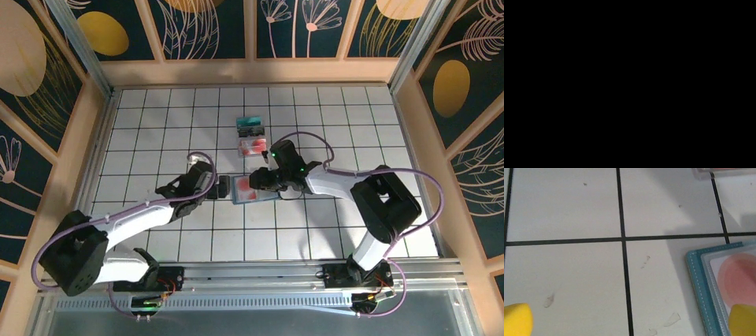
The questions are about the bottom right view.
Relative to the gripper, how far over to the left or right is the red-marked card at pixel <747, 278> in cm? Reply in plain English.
About 10.3 centimetres to the right.
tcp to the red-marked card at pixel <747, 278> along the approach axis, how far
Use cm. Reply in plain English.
7.2 centimetres forward.
